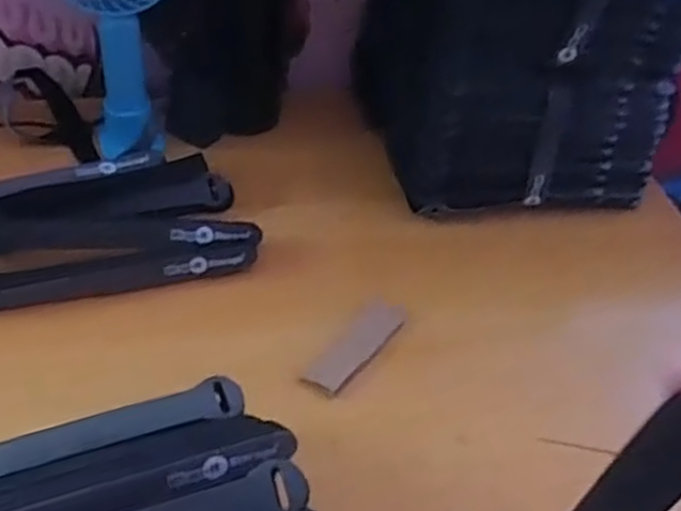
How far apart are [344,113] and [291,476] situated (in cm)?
47.0

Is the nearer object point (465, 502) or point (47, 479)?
point (47, 479)

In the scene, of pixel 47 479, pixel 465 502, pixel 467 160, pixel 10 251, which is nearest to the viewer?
pixel 47 479

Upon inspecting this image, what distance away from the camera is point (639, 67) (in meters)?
0.643

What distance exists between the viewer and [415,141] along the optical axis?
63.6cm

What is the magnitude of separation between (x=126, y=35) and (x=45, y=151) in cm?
12.9

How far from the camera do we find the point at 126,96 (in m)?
0.663

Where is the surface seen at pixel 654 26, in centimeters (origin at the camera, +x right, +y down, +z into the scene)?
(24.9, -18.2, 62.3)

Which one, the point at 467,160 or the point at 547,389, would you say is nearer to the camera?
the point at 547,389

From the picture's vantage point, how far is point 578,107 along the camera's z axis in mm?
639

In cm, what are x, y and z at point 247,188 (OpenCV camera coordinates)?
(-8.0, -5.7, 65.5)

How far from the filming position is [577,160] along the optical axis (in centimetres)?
66.1

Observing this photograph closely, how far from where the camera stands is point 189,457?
15.28 inches

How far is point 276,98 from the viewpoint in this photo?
2.404 feet

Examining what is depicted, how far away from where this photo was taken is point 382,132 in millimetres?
711

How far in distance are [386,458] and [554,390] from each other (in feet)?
0.367

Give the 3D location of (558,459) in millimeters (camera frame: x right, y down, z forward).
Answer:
(122, 115, 444)

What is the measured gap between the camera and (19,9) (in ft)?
2.238

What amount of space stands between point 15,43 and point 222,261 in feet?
1.074

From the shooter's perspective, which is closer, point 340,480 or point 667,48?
point 340,480

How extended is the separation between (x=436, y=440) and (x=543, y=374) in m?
0.079

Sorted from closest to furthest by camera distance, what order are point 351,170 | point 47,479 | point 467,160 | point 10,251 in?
1. point 47,479
2. point 10,251
3. point 467,160
4. point 351,170

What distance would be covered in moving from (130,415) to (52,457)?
0.046 m
